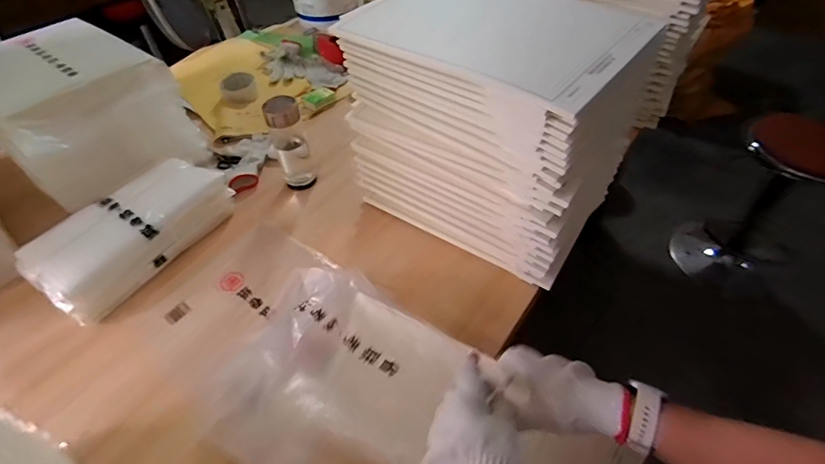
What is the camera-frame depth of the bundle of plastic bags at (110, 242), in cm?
77.1
